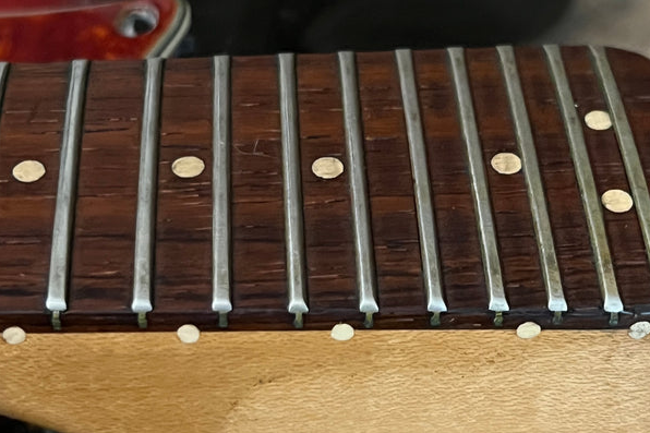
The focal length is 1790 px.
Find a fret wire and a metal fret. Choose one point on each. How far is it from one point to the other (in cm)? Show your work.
Fret wire: at (147, 191), depth ≈ 19.1 cm
Metal fret: at (292, 188), depth ≈ 19.2 cm
Gap across the image ≈ 1.6 cm
Depth gap = 19.2 − 19.1 = 0.1 cm
Total distance = √(gap across the image² + depth gap²) = √(1.6² + 0.1²) = 1.6 cm
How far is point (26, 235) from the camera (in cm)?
18.7
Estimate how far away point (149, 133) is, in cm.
19.7
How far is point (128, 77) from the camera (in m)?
0.20
